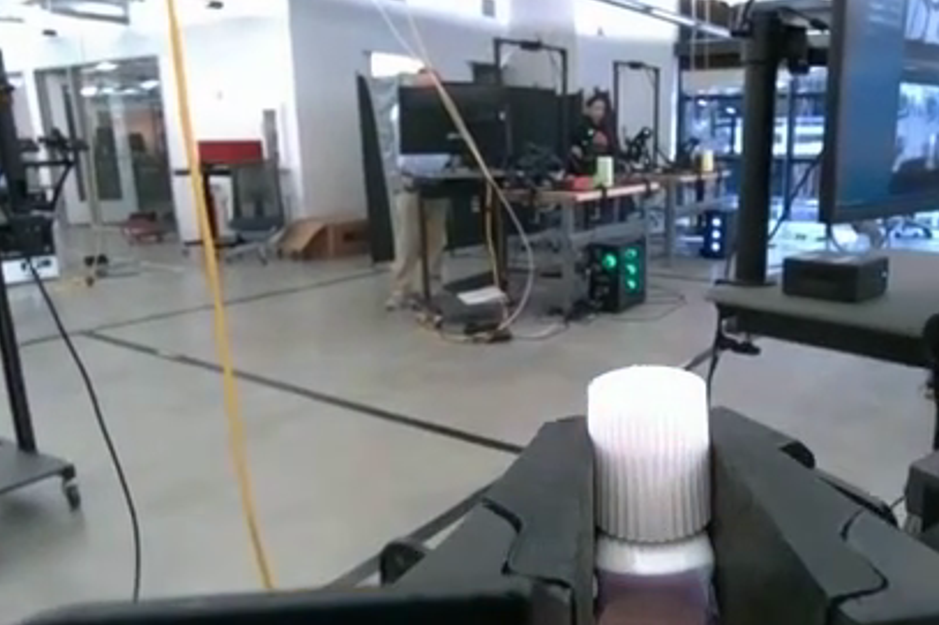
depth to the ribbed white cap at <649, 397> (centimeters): 9
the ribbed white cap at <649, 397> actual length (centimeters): 2
